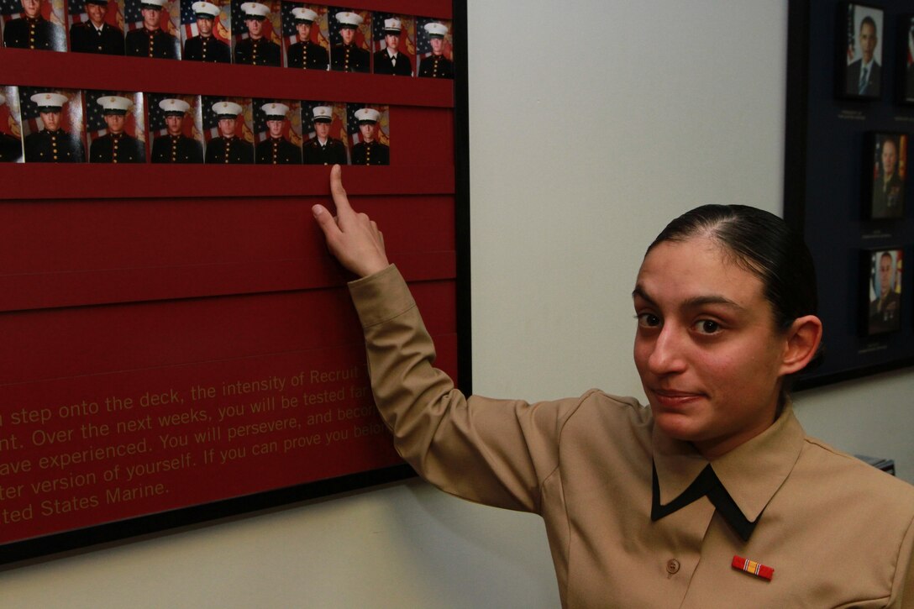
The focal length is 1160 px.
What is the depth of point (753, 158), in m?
3.054
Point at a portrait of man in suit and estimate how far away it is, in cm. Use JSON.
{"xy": [864, 53], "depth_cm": 320.6}
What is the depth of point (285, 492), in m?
2.314
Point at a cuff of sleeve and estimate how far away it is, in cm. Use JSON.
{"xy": [380, 296], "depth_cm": 226.1}
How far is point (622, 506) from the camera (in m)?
2.206
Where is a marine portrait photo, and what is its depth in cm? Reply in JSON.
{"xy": [883, 291], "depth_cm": 336.7}
